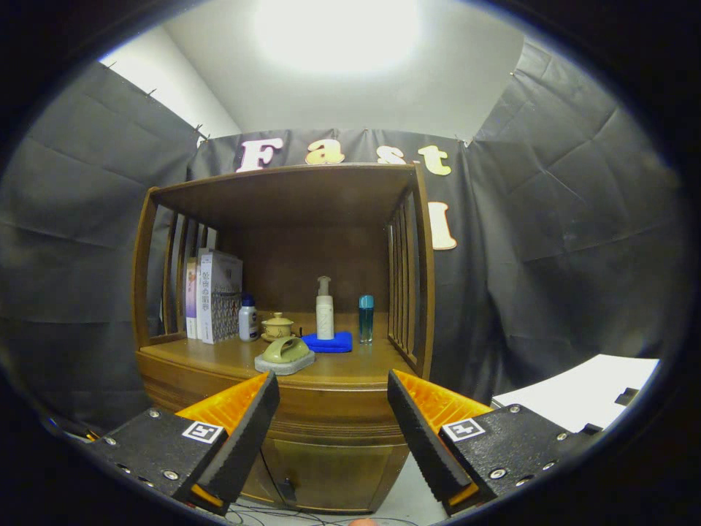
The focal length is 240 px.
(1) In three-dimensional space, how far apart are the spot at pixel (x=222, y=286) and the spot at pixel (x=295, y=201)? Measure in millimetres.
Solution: Around 304 mm
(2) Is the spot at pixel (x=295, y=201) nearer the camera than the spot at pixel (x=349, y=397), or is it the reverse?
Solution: The spot at pixel (x=349, y=397)
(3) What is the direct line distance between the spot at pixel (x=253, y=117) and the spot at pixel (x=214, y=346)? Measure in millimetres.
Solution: Around 2504 mm
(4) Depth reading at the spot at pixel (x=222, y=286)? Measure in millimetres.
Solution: Around 542 mm
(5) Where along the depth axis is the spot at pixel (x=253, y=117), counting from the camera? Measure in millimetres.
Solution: Around 1870 mm
